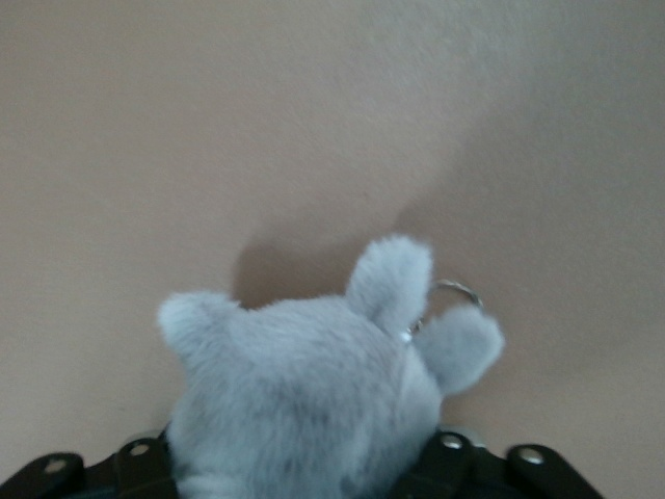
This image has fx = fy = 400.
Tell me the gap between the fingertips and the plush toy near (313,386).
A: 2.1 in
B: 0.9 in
A
